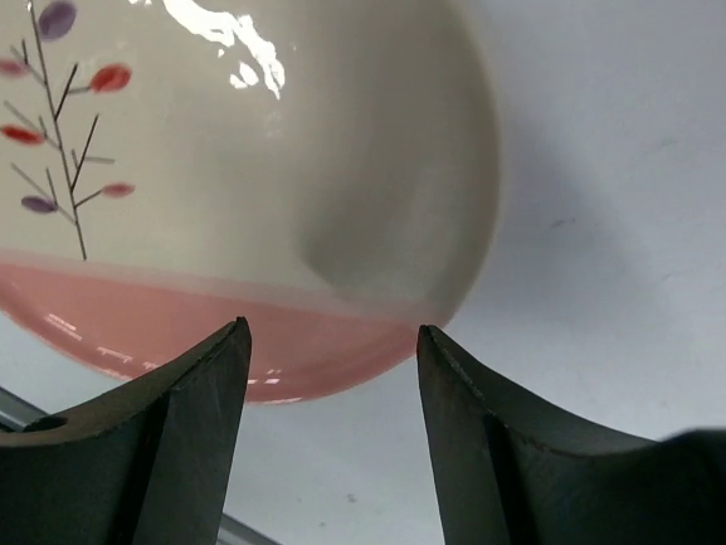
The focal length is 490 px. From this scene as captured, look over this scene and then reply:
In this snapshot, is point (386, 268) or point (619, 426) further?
point (619, 426)

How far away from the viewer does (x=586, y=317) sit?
205 millimetres

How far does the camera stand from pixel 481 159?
16.6cm

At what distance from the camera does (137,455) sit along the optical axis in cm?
7.3

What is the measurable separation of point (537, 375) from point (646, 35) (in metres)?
0.14

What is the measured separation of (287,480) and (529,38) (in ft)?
0.85

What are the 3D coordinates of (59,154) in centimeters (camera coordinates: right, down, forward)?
(-10.9, -4.2, 17.2)

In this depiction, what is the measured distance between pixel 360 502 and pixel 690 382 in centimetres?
19.3

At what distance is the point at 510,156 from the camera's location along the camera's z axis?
16.5 centimetres

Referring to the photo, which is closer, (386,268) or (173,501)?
(173,501)

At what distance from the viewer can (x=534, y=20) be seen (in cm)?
14.0

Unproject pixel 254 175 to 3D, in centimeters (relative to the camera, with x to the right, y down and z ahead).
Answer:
(-3.8, -3.4, 17.3)

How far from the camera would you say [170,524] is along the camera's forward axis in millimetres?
86

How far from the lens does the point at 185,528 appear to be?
0.09 m

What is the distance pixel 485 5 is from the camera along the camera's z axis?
0.14 meters

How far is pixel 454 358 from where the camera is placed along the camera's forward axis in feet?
0.37

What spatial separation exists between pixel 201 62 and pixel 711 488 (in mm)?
160

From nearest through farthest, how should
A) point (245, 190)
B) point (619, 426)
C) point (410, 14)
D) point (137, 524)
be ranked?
point (137, 524) < point (410, 14) < point (245, 190) < point (619, 426)

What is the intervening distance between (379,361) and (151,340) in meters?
0.10

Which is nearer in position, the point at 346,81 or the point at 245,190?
the point at 346,81

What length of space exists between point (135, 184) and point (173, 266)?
0.04m

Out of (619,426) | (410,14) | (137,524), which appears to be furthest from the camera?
(619,426)

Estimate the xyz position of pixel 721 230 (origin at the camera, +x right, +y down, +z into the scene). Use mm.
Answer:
(128, -15, 177)
